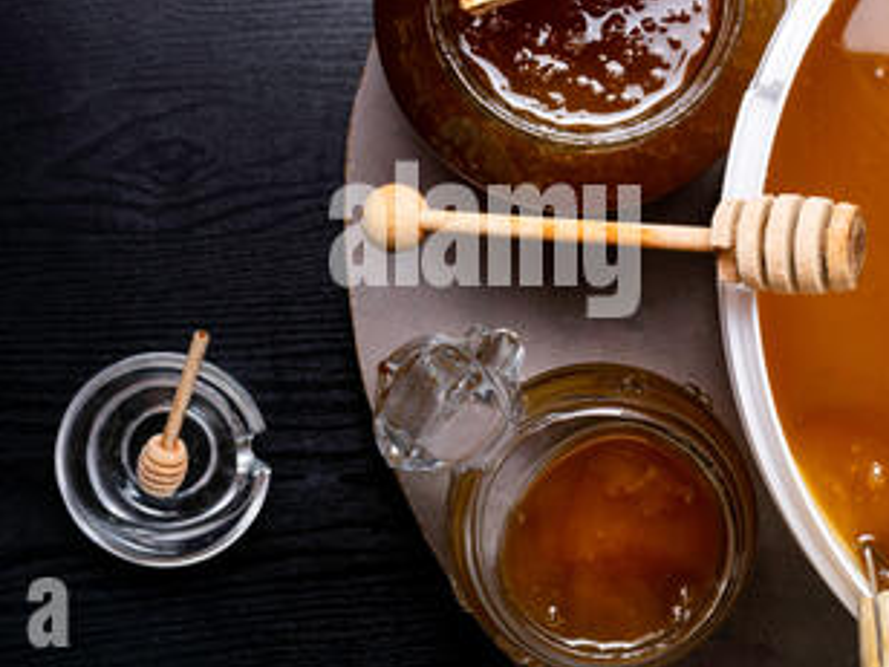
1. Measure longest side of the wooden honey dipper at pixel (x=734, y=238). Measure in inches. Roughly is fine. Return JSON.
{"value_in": 6}
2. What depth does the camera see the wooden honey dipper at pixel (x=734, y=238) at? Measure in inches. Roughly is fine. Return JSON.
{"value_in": 26}
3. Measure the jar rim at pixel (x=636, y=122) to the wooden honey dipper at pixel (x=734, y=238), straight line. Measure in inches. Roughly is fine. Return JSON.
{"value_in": 3}
